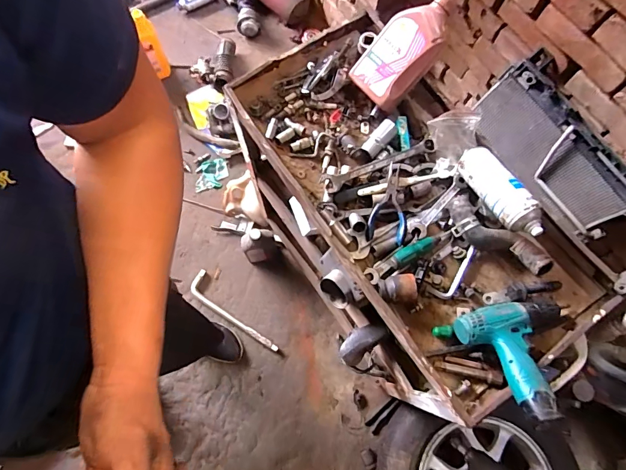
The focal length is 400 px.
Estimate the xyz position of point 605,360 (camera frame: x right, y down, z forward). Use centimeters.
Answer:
(81.6, 34.9, 110.3)

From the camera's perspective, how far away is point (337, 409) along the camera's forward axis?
4.250 ft

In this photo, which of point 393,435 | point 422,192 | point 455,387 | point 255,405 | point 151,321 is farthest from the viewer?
point 255,405

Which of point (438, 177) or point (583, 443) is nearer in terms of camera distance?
point (438, 177)

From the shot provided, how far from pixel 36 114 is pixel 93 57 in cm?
6.0

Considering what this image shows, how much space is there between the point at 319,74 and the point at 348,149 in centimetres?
16.9

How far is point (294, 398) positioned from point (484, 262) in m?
0.834

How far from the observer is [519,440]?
3.746 feet

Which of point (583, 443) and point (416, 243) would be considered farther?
point (583, 443)

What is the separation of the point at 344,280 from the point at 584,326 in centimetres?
45.7

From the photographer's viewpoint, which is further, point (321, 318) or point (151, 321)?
point (321, 318)

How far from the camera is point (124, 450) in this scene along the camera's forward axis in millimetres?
289

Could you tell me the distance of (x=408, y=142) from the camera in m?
0.798

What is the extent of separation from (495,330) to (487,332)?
0.54 inches

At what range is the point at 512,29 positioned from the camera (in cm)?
97.8

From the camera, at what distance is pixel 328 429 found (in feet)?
4.171

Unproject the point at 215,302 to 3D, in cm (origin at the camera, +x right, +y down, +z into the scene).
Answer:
(-34.0, 23.7, 138.9)

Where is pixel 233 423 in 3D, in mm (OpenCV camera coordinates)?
(-257, 607, 1277)

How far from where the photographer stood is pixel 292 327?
1.372 meters

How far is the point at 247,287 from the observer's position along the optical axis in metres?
1.423

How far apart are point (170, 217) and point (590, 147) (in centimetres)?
95.9

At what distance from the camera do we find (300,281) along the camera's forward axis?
55.56 inches

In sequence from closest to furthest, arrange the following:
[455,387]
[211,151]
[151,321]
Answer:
[151,321] < [455,387] < [211,151]
